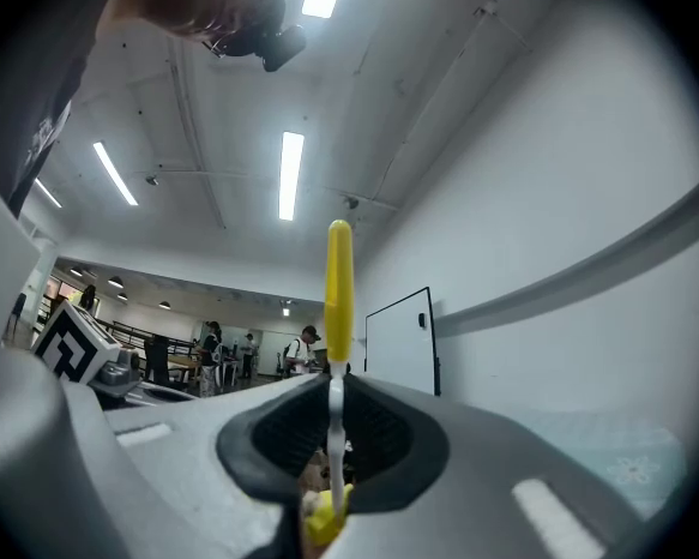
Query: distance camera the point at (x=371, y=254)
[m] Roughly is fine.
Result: 3.30
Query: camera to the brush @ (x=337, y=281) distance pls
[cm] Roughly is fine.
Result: 10
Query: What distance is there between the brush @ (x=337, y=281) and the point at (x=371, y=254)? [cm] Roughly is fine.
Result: 326
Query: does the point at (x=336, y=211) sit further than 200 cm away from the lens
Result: Yes.
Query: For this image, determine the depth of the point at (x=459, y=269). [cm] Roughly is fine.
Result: 138
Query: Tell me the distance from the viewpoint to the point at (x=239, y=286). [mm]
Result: 3006
